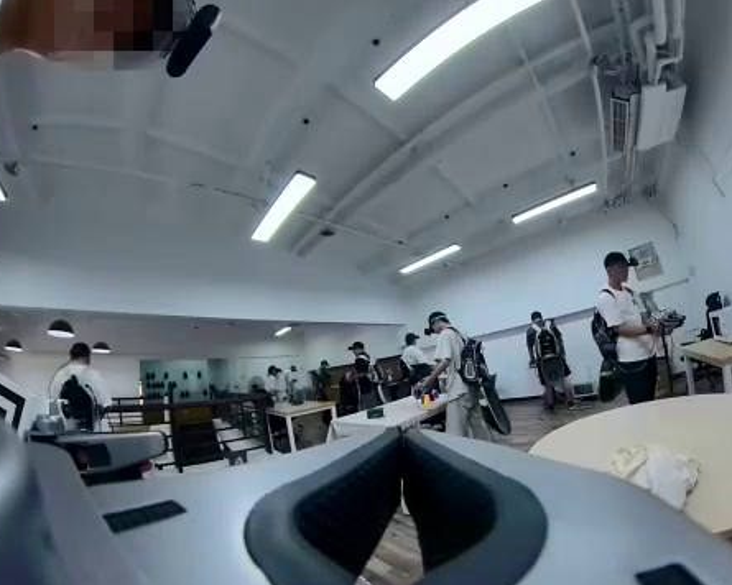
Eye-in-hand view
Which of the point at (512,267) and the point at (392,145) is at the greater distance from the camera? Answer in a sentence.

Between the point at (512,267) and the point at (392,145), the object deeper in the scene is the point at (512,267).

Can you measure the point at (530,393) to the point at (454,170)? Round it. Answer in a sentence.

The segment joining the point at (530,393) and the point at (454,170) has a length of 4.6 m.

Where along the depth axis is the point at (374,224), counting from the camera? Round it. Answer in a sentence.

Along the camera's viewing axis, the point at (374,224) is 4.6 m out.

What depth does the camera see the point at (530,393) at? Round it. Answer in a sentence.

The z-distance from the camera to the point at (530,393) is 4.3 m.

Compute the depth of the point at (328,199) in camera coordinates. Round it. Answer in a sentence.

The camera sees the point at (328,199) at a depth of 4.0 m.

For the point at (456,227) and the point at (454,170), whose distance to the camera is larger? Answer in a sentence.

In this photo, of the point at (456,227) and the point at (454,170), the more distant one is the point at (456,227).

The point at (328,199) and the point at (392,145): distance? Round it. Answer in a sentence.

As the crow flies, the point at (328,199) to the point at (392,145) is 1.4 m.

